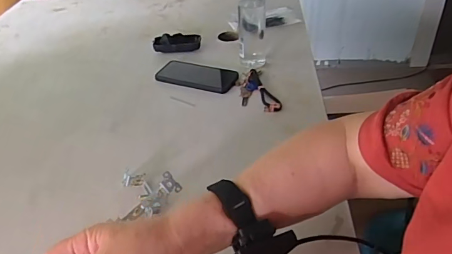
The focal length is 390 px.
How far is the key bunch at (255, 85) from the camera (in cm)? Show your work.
Edges: (250, 69), (278, 111)
Actual span ≈ 10.1 cm
Span in the image = √((278 − 250)² + (111 − 69)²) = 50 px
Distance from the camera = focal length × actual span / span in the image = 390 × 10.1 / 50 = 78.8 cm
